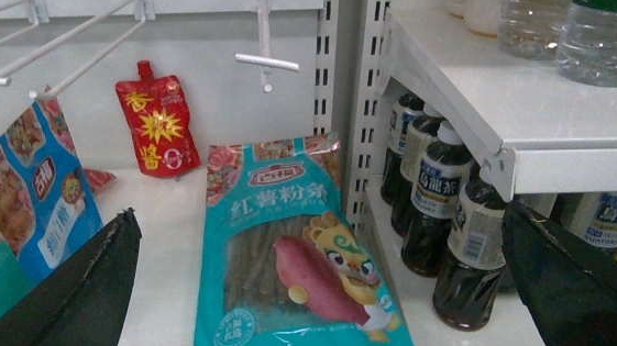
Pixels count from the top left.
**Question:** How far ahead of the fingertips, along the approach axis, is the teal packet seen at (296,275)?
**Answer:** Approx. 0.231m.

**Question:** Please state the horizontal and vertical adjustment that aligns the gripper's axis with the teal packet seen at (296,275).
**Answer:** 0.012m right and 0.279m down.

